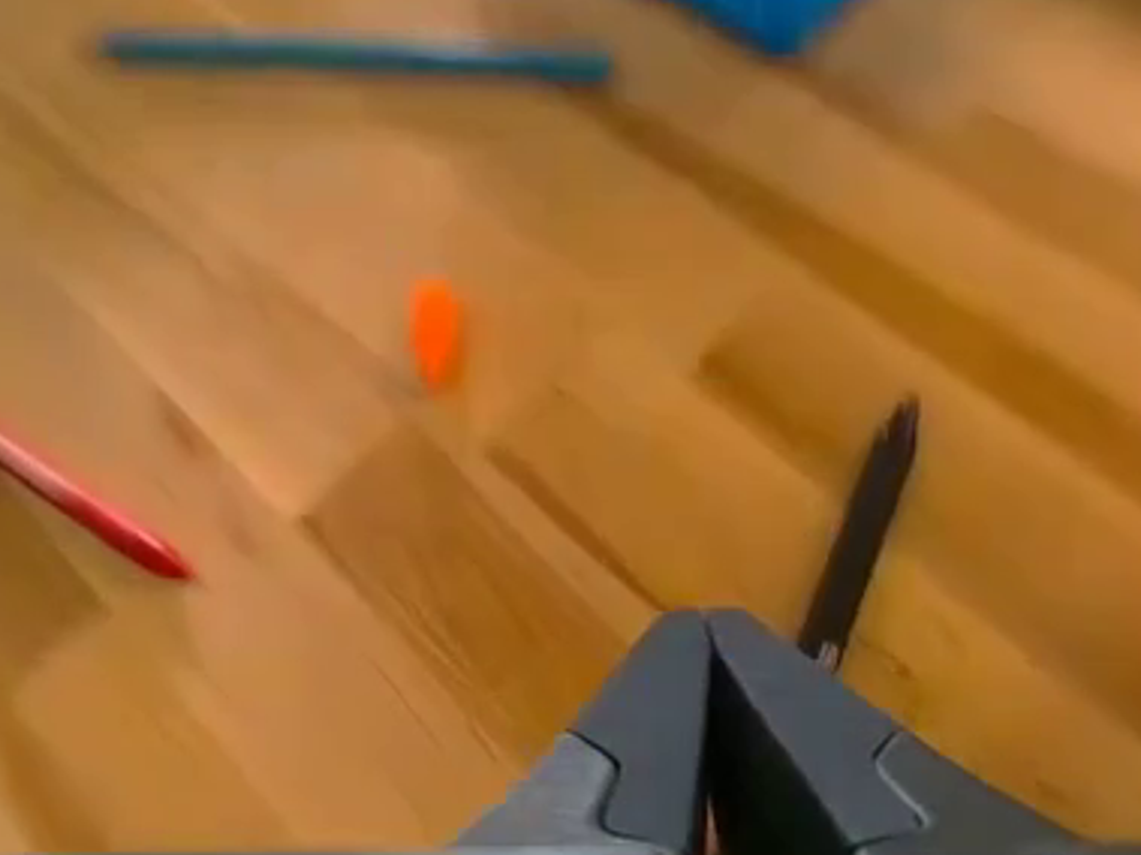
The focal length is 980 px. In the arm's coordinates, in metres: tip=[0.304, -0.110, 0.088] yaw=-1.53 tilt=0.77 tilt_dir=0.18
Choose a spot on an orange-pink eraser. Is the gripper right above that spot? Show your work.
Orange-pink eraser: at (432, 329)
Going straight down, the gripper lands at: (737, 762)
Offset right in the image ≈ -0.072 m
Offset up in the image ≈ 0.106 m
Image right, in the arm's axes = (cos(yaw), sin(yaw)) = (cos(-1.53), sin(-1.53)) = (0.041, -0.999)
Image up, in the arm's axes = (-sin(yaw), cos(yaw)) = (0.999, 0.041)
Move = offset right × image right + offset up × image up = -0.072 × (0.041, -0.999) + 0.106 × (0.999, 0.041) = (0.103, 0.076) m
Target = tip + move = (0.304, -0.110) + (0.103, 0.076) = (0.407, -0.034) m
Distance to move = √(0.103² + 0.076²) = 0.128 m
Lined up (within 0.02 m)? 0.128 ≥ 0.02, so no
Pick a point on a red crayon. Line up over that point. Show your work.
Red crayon: at (58, 492)
Going straight down, the gripper lands at: (737, 762)
Offset right in the image ≈ -0.162 m
Offset up in the image ≈ 0.065 m
Image right, in the arm's axes = (cos(yaw), sin(yaw)) = (cos(-1.53), sin(-1.53)) = (0.041, -0.999)
Image up, in the arm's axes = (-sin(yaw), cos(yaw)) = (0.999, 0.041)
Move = offset right × image right + offset up × image up = -0.162 × (0.041, -0.999) + 0.065 × (0.999, 0.041) = (0.058, 0.165) m
Target = tip + move = (0.304, -0.110) + (0.058, 0.165) = (0.362, 0.055) m
Distance to move = √(0.058² + 0.165²) = 0.175 m
Already lined up (within 0.02 m)? 0.175 ≥ 0.02, so no
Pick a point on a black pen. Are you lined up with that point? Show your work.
Black pen: at (865, 510)
Going straight down, the gripper lands at: (737, 762)
Offset right in the image ≈ 0.030 m
Offset up in the image ≈ 0.054 m
Image right, in the arm's axes = (cos(yaw), sin(yaw)) = (cos(-1.53), sin(-1.53)) = (0.041, -0.999)
Image up, in the arm's axes = (-sin(yaw), cos(yaw)) = (0.999, 0.041)
Move = offset right × image right + offset up × image up = 0.030 × (0.041, -0.999) + 0.054 × (0.999, 0.041) = (0.055, -0.028) m
Target = tip + move = (0.304, -0.110) + (0.055, -0.028) = (0.359, -0.138) m
Distance to move = √(0.055² + (-0.028)²) = 0.062 m
Lined up (within 0.02 m)? 0.062 ≥ 0.02, so no
